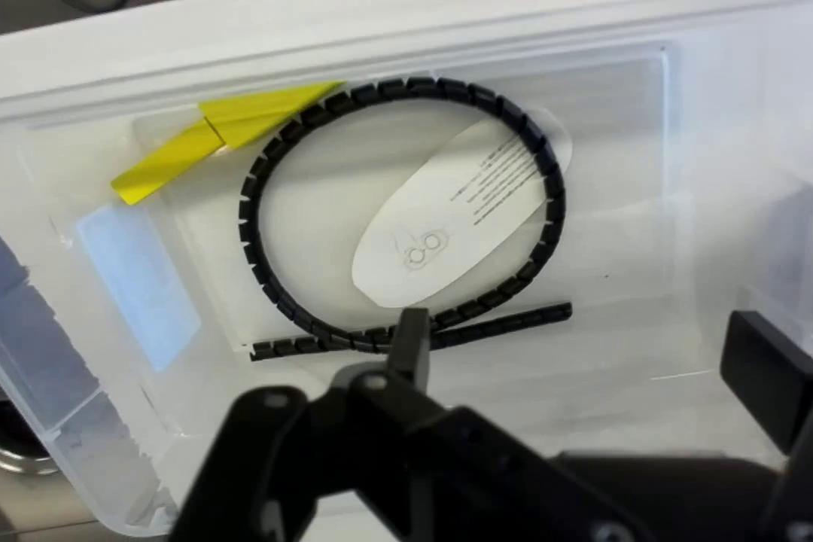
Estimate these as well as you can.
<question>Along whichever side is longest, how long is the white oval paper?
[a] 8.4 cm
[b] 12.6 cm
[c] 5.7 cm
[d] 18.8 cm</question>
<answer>[b]</answer>
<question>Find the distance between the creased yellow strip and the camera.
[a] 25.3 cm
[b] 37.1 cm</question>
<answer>[a]</answer>
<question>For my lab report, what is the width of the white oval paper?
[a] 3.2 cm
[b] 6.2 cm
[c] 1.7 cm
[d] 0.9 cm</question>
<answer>[b]</answer>
